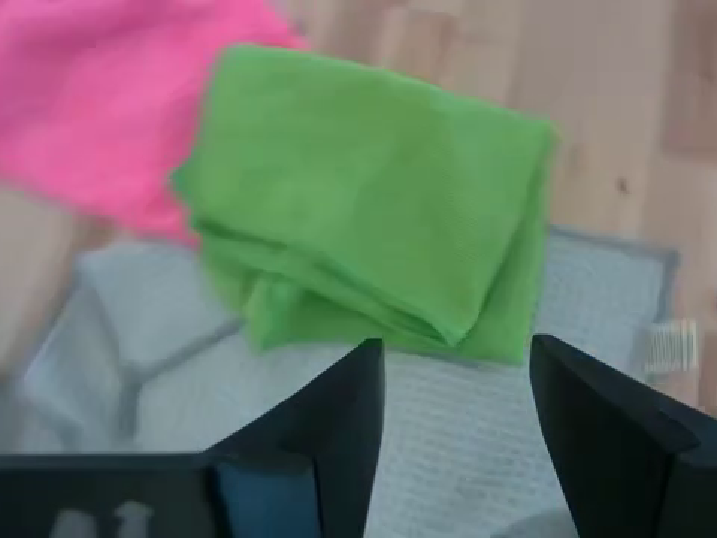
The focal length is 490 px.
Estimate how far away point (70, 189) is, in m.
0.30
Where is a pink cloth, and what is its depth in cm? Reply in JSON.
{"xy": [69, 76], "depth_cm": 31.0}
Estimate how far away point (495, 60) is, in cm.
30.9
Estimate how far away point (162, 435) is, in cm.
26.9
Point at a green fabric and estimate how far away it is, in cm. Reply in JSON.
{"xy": [362, 178], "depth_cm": 27.0}
